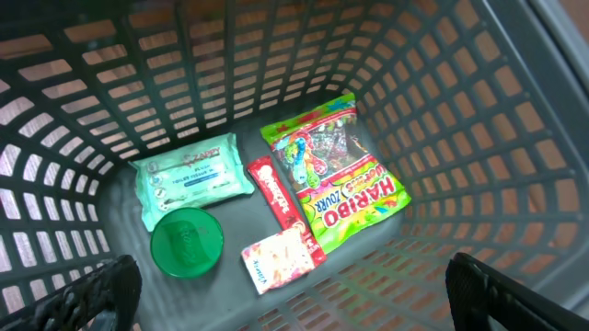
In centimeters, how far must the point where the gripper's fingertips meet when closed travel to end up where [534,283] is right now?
19.2

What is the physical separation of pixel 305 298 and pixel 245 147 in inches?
7.81

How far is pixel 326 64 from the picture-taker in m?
0.36

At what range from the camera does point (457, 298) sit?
0.09 metres

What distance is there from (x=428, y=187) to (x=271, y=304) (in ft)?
0.78

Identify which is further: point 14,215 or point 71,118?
point 71,118

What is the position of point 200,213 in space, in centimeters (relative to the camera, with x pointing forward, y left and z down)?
(28.7, 9.2, 4.6)

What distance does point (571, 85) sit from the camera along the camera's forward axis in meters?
0.22

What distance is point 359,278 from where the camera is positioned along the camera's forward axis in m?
0.33

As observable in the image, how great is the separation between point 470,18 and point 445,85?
0.07 metres

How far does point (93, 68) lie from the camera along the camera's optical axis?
8.14 inches

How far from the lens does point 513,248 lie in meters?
0.24

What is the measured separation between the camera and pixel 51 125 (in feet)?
0.77

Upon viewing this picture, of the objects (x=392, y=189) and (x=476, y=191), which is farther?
(x=392, y=189)

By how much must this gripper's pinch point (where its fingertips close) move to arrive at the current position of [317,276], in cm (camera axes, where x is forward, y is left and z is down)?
(27.4, -2.9, 10.3)

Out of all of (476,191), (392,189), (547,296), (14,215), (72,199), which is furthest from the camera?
(392,189)

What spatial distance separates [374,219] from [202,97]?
0.26 m

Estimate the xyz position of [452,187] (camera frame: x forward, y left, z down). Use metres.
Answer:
(0.338, -0.178, 0.024)

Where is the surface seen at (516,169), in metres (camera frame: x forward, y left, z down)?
(0.267, -0.200, 0.003)

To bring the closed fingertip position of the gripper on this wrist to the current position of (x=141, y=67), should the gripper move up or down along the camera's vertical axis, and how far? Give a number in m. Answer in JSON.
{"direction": "up", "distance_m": 0.109}

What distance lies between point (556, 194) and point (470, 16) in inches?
6.44

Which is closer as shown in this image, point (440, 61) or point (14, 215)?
point (14, 215)

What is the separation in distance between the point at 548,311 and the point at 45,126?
1.003 ft

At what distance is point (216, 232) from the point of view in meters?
0.29

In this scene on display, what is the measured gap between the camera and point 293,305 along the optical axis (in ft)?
1.08

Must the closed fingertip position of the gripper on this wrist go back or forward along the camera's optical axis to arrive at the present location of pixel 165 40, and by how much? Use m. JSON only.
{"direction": "forward", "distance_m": 0.117}

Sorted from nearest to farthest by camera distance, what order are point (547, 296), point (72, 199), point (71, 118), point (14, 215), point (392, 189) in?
point (547, 296) < point (14, 215) < point (71, 118) < point (72, 199) < point (392, 189)
